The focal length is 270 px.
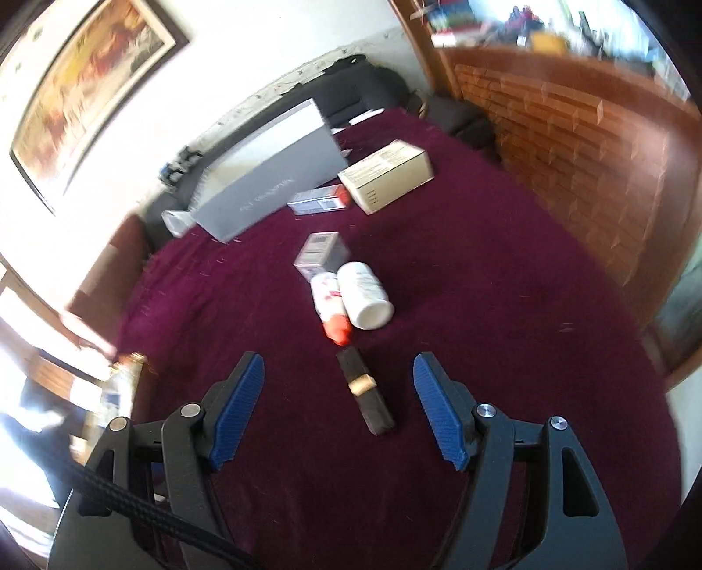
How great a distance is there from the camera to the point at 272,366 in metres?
0.254

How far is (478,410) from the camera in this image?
72 mm

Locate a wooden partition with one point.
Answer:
(571, 145)

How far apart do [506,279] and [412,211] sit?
142 millimetres

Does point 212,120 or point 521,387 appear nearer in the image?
point 521,387

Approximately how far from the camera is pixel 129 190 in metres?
1.450

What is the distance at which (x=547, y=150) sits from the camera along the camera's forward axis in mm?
579

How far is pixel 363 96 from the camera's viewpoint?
1158 millimetres

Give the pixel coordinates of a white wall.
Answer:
(246,57)

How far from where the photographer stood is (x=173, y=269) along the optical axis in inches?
22.41

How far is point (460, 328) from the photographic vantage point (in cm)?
18.7

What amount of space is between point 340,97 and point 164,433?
1532 mm

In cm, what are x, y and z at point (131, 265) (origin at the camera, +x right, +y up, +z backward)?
(-134.4, 15.2, -138.4)

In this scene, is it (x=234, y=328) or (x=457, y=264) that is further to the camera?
(x=234, y=328)

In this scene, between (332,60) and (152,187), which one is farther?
(152,187)

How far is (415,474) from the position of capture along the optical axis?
13.9cm

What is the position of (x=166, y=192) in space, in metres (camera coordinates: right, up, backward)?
(-1.097, 0.617, -1.404)

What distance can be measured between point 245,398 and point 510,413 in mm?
154

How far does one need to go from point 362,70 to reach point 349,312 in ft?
4.819
